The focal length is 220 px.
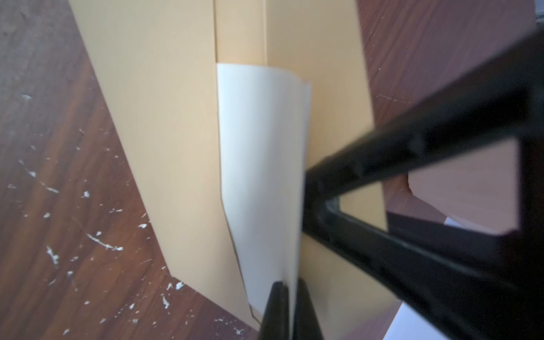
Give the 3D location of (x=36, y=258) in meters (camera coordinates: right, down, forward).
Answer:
(-0.166, 0.059, 0.155)

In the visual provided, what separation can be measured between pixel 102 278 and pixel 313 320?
198 millimetres

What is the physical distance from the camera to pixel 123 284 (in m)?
0.19

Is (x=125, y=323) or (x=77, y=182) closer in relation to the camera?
(x=77, y=182)

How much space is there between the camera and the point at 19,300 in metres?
0.15

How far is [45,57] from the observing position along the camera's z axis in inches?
5.13

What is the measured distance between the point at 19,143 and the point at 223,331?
27.8cm

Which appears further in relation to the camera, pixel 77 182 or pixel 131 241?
pixel 131 241

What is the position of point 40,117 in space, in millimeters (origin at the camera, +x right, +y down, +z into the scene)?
(-144, -31, 136)

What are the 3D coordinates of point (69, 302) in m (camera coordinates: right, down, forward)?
(-0.161, 0.099, 0.173)

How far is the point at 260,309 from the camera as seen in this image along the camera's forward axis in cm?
10.8

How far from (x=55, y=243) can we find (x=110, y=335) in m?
0.10

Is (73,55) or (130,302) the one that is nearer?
(73,55)

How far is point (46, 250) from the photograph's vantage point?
0.513 feet

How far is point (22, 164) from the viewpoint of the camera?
0.14 m

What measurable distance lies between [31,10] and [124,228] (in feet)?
0.47

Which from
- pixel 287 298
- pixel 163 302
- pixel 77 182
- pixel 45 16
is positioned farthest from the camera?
pixel 163 302

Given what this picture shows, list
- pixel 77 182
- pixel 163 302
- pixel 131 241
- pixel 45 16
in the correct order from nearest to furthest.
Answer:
pixel 45 16
pixel 77 182
pixel 131 241
pixel 163 302

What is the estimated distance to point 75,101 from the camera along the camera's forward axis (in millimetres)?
143

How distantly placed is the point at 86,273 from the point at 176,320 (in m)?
0.11

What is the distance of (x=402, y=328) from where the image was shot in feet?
1.66

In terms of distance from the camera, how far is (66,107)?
0.14 metres

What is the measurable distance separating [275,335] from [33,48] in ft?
0.62
